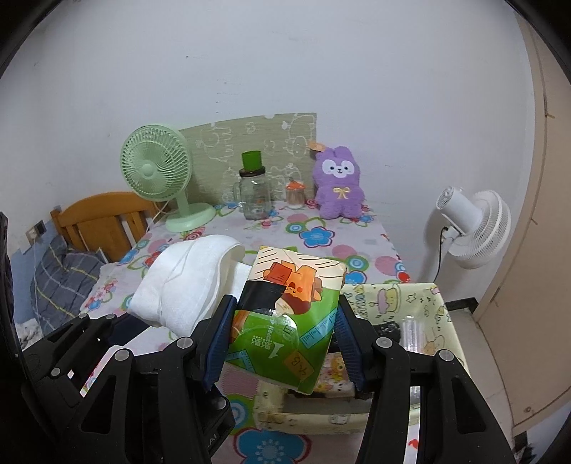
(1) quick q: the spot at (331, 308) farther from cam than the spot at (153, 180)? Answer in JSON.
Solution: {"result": false}
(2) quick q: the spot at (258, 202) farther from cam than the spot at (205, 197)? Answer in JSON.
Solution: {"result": false}
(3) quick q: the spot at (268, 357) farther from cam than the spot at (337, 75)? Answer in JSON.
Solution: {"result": false}
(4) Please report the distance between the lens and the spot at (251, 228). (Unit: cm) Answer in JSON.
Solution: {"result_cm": 57.3}
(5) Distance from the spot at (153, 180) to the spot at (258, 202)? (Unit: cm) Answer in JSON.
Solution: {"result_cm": 29.1}
